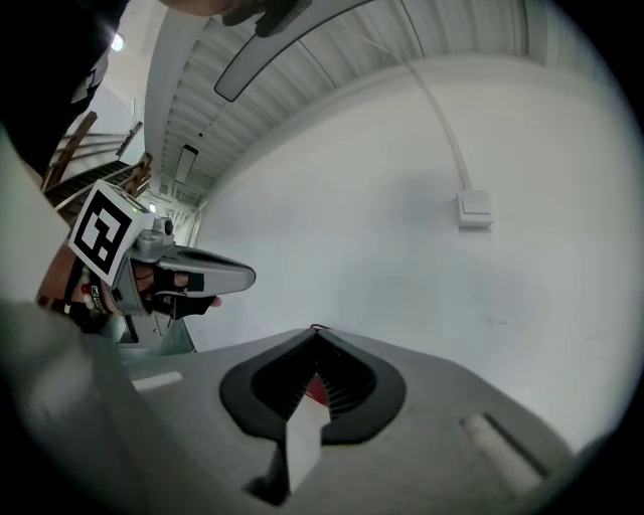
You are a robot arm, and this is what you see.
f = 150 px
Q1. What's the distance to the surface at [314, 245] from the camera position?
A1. Roughly 56.7 cm.

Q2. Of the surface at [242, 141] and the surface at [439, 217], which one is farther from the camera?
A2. The more distant is the surface at [242, 141].

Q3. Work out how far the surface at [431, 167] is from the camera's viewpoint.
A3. 36.6 cm.

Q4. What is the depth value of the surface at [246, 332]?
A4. It's 71.8 cm away.

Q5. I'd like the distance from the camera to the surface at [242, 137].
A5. Its depth is about 143.5 cm.

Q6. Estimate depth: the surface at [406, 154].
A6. 42.0 cm from the camera.

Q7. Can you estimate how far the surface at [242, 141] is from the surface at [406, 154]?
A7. That's roughly 196.7 cm.

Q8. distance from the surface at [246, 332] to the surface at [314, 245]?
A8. Roughly 60.3 cm in a straight line.

